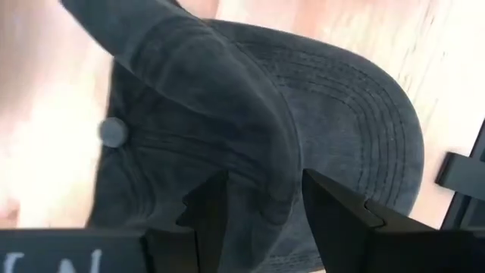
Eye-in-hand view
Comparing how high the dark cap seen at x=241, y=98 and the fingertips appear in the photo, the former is higher.
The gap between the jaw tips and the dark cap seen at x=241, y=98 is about 4.7 centimetres.
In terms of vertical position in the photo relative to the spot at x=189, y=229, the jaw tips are further up.
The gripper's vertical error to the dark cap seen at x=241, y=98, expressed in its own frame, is 3.0 centimetres up.
